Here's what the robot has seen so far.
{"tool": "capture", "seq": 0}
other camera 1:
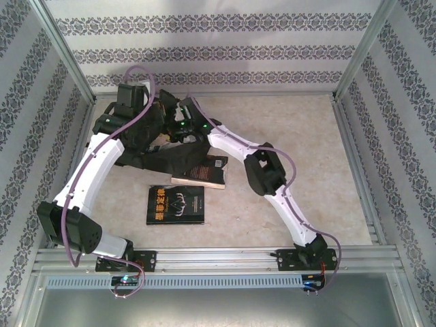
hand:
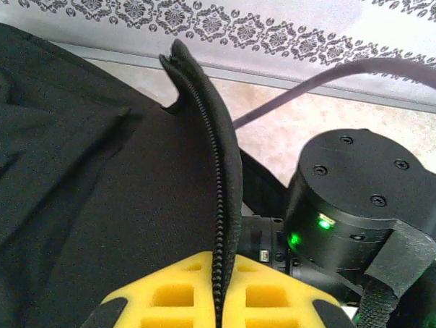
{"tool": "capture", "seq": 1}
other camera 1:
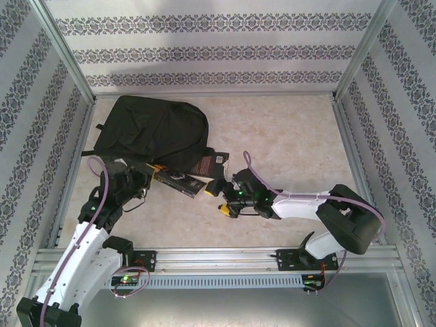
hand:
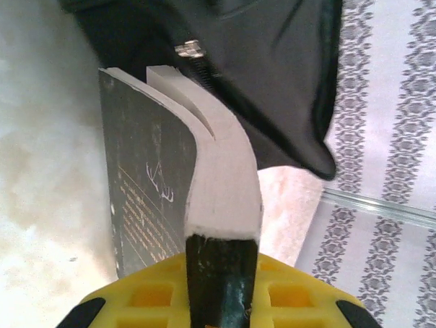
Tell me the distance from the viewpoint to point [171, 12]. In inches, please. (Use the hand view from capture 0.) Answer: 16.9
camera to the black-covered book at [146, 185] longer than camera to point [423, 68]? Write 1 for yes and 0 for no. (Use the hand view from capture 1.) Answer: 0
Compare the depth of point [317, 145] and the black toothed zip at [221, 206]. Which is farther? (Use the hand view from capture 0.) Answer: point [317, 145]
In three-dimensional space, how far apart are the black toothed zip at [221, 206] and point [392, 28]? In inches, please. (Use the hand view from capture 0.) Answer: 21.6
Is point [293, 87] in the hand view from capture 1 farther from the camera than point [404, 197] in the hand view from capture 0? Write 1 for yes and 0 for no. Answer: 1
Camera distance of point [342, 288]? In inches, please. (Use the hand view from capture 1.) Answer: 31.7
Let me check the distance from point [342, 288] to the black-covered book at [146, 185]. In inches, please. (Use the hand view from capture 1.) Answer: 33.5
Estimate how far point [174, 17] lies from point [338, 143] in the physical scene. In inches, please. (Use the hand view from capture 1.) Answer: 29.7
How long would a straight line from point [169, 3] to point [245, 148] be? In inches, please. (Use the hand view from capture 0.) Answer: 9.7
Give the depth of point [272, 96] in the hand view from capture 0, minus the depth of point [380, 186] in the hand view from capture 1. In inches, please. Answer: -12.7
